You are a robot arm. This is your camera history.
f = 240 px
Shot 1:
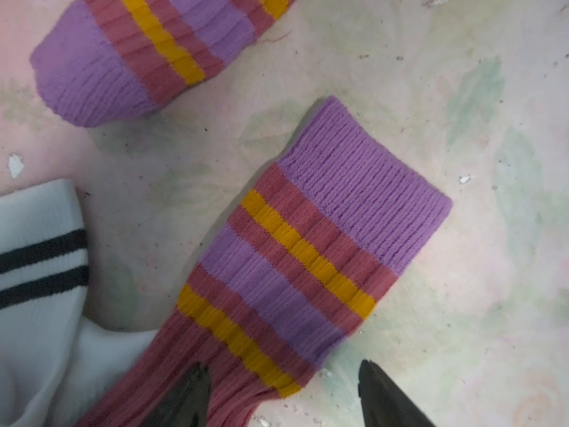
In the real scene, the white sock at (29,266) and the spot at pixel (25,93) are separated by 8.4 cm, point to point.
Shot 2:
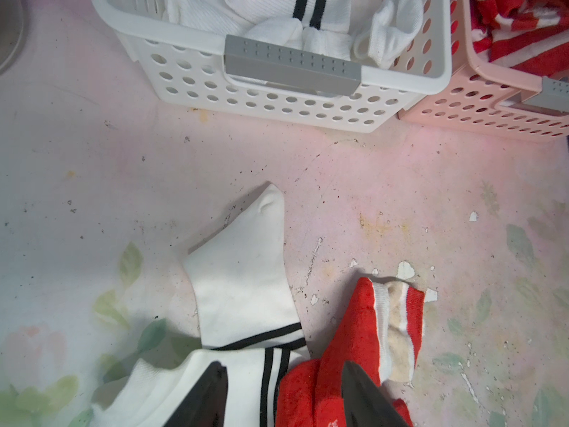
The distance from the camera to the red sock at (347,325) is 18.7 cm.
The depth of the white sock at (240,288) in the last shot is 19.2 cm.
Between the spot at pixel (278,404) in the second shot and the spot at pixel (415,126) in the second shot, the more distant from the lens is the spot at pixel (415,126) in the second shot.
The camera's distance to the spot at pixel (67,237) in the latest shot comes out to 17.7 cm.
